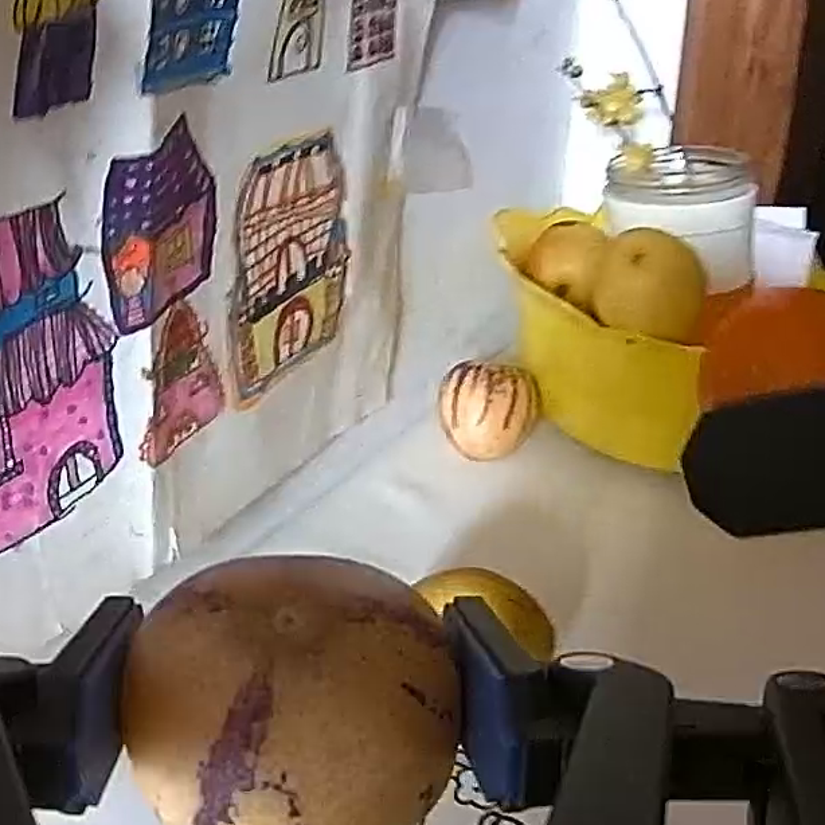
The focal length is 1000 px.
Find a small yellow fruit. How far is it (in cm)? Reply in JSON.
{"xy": [652, 282], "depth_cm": 43.1}
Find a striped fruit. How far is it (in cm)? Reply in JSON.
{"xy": [487, 403], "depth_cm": 50.8}
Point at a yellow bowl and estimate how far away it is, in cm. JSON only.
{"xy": [621, 391], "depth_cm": 47.6}
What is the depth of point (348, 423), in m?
0.495
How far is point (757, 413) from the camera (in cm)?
11.6
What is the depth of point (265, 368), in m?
0.413
